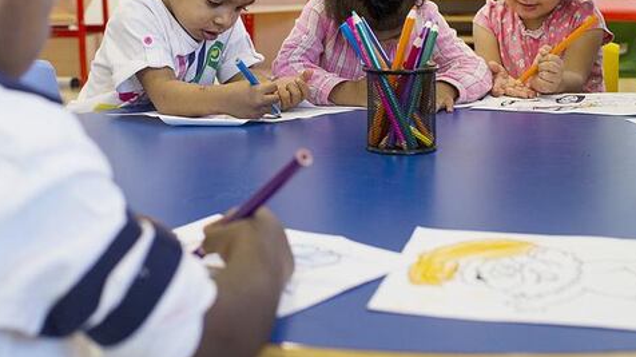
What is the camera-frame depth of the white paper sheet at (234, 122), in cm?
134.1
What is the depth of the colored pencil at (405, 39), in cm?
108.0
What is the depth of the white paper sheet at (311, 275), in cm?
66.5
